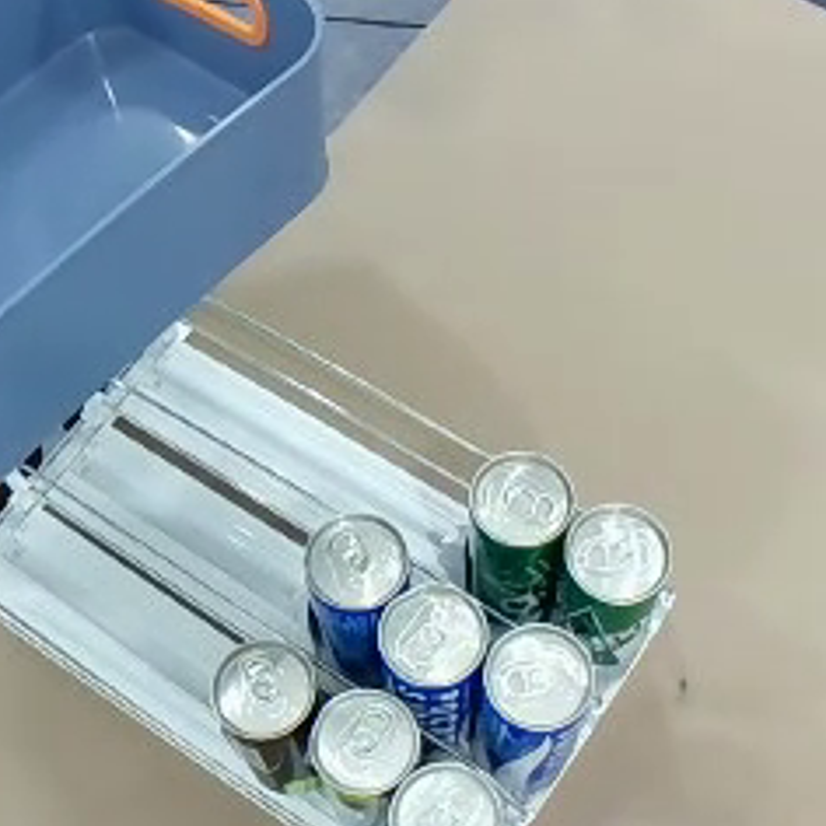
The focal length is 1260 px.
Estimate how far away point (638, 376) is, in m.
0.77
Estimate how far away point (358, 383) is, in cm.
79.7
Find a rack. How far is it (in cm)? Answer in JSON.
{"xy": [145, 551], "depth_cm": 77.3}
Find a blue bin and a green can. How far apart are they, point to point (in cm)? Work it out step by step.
Blue bin: pixel (29, 166), depth ~ 60.9 cm
Green can: pixel (621, 547), depth ~ 58.5 cm
Offset across the image ~ 34.8 cm
Depth offset = 60.9 - 58.5 = 2.4 cm
Distance = sqrt(offset across the image**2 + depth offset**2) = sqrt(34.8**2 + 2.4**2) = 34.9 cm
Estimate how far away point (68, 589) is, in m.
0.77
